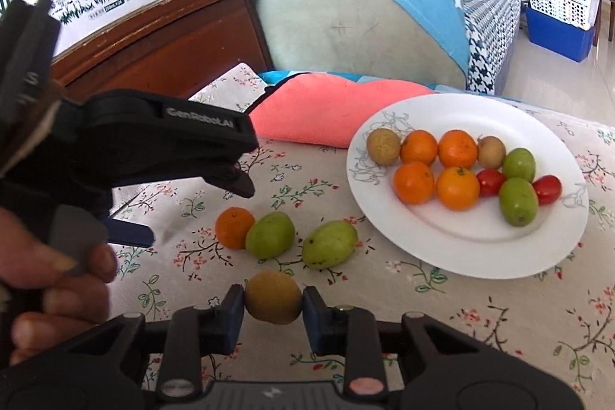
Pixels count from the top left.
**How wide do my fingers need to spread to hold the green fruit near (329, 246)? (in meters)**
roughly 0.026 meters

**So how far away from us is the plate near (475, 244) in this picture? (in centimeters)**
roughly 17.3 centimeters

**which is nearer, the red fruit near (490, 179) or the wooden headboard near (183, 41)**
the red fruit

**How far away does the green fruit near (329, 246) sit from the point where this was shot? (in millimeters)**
roughly 193 millimeters

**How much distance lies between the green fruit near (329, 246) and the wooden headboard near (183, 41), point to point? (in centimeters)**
roughly 34.6 centimeters

